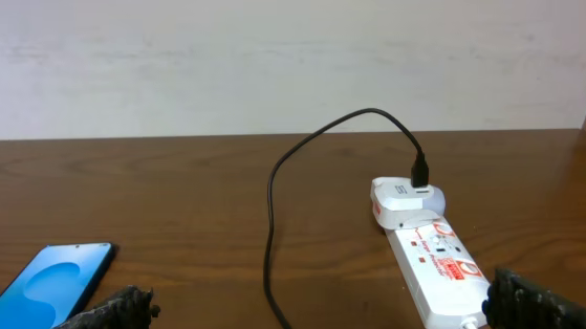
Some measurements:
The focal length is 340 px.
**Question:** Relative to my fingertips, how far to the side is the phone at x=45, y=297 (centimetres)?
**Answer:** Left by 23.0 centimetres

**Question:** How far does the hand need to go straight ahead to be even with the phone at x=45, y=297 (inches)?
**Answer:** 6.1 inches

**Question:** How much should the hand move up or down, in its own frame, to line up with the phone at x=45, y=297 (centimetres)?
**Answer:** Down by 13.9 centimetres

